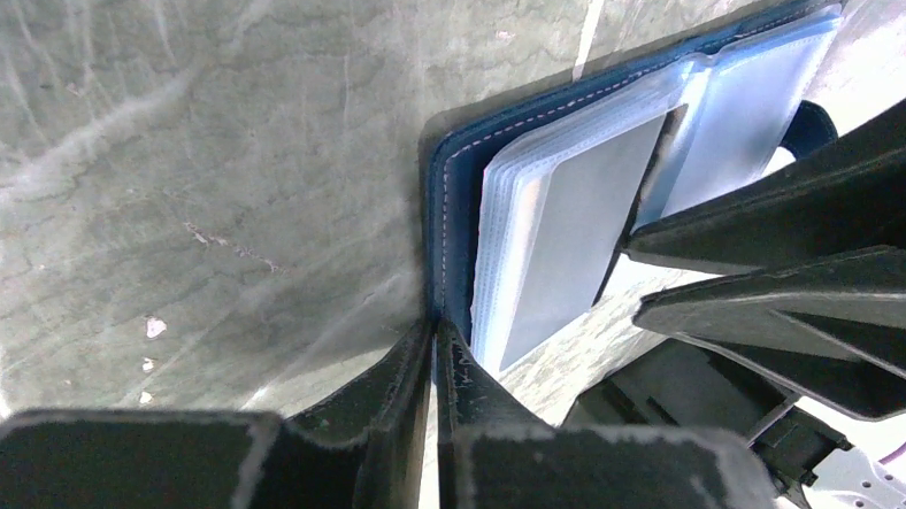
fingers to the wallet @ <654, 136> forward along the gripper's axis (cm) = 2.9
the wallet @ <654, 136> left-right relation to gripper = right
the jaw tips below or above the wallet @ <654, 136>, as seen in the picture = below
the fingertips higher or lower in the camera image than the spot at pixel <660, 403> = higher
